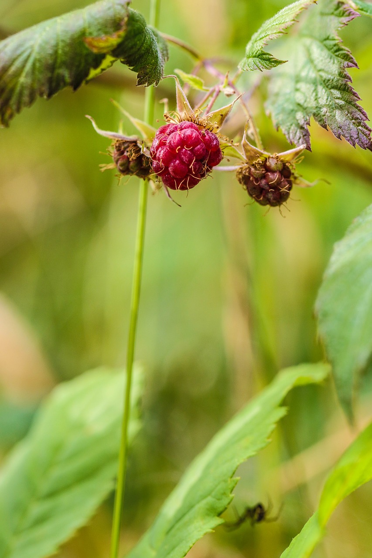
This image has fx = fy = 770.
**Question:** How wide is the raspberry @ (184, 154) from the gripper's point of view?
**Answer:** ~1.3 centimeters

**Question:** Check the length of the thin stem @ (241, 101).
**Answer:** ~2.1 centimeters

**Question:** Please, the length of the dried sepal @ (111, 133)?
**Answer:** ~1.1 centimeters

